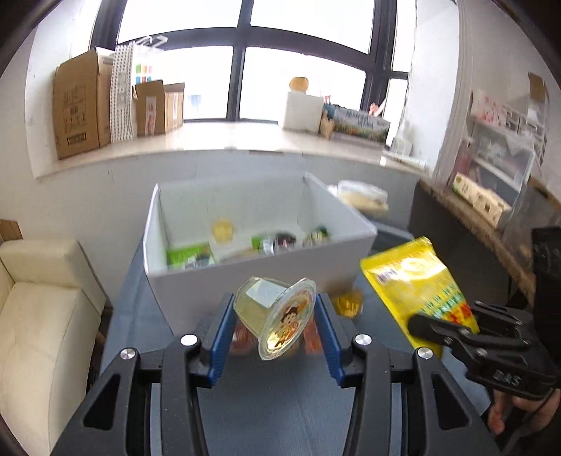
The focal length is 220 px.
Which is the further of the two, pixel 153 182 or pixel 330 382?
pixel 153 182

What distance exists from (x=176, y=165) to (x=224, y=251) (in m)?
0.28

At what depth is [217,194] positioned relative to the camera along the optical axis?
0.36m

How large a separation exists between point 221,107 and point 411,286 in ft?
3.50

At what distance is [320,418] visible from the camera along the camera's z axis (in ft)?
0.59

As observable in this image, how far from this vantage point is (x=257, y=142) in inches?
22.17

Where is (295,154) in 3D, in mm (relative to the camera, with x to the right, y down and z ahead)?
(49, -230, 528)

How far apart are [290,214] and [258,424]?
0.39m

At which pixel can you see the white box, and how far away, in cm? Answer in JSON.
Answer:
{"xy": [196, 280], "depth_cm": 19.3}

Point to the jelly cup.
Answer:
(276, 317)

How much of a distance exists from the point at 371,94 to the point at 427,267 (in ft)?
3.80

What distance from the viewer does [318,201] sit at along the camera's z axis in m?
0.39

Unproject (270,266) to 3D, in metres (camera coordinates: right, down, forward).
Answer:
(-0.006, 0.024, 0.221)

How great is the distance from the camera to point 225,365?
22.2 cm

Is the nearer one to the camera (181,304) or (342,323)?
(342,323)

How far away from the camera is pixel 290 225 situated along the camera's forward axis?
468mm

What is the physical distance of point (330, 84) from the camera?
878mm

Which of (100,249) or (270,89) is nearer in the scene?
(100,249)

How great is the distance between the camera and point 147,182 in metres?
0.48
